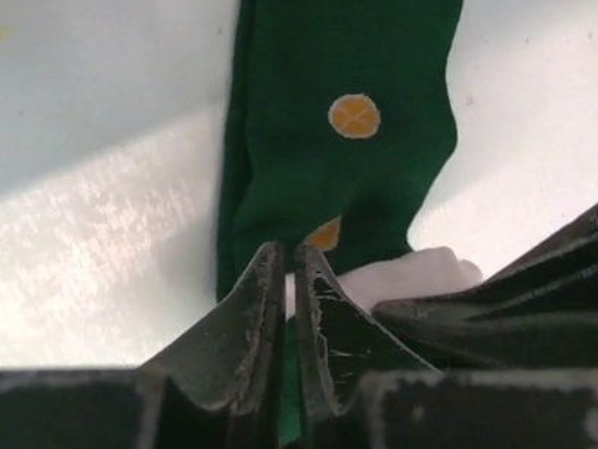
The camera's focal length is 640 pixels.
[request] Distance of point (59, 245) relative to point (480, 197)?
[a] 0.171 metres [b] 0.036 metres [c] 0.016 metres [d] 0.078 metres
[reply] a
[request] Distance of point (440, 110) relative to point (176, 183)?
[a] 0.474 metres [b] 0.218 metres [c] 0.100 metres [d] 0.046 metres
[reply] c
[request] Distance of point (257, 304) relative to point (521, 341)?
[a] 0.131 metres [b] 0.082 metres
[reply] b
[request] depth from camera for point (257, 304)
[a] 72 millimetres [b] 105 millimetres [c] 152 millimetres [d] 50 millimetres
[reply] b
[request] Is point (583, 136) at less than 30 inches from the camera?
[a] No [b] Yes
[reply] b
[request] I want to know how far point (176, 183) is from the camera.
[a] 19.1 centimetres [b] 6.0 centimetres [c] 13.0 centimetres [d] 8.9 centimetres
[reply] a
